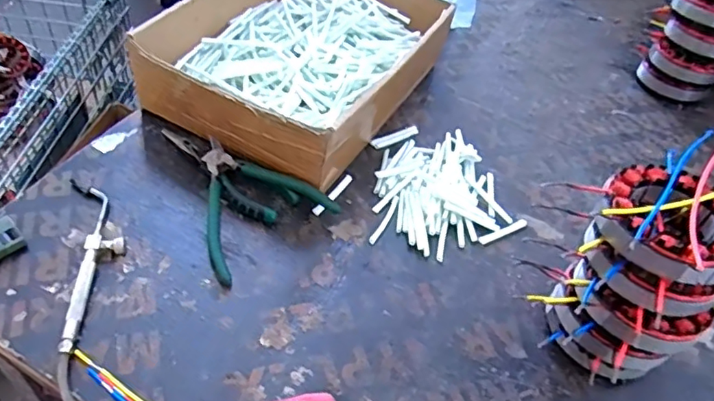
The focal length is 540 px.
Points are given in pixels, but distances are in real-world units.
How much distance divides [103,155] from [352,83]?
0.272 meters

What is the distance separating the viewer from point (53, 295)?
16.28 inches

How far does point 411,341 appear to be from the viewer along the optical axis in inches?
17.48

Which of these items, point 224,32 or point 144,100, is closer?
point 144,100

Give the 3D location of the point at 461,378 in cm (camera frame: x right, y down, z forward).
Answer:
(8.0, 13.7, 43.1)

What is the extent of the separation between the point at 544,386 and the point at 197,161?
1.176 ft

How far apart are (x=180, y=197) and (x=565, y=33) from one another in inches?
24.80

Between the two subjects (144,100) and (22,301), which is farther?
(144,100)

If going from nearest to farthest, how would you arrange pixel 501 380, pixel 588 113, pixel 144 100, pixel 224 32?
pixel 501 380 → pixel 144 100 → pixel 224 32 → pixel 588 113

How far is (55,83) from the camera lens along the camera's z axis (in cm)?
89.3

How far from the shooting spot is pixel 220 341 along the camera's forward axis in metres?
0.415

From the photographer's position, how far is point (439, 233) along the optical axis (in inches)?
20.33

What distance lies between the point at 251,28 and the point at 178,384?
1.401ft

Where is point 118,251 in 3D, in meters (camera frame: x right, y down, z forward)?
(-0.203, 0.044, 0.444)

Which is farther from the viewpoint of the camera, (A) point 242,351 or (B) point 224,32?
(B) point 224,32

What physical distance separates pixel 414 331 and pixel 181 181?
257 millimetres

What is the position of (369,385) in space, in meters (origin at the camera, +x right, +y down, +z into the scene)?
(0.008, 0.139, 0.415)

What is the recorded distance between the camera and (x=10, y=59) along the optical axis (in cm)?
111.5

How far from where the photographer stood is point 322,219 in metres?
0.513

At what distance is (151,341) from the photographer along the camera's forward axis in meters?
0.404

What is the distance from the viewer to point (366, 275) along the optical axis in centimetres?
47.9

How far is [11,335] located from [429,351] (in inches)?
12.61

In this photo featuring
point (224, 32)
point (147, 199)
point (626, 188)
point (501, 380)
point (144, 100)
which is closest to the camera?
point (626, 188)
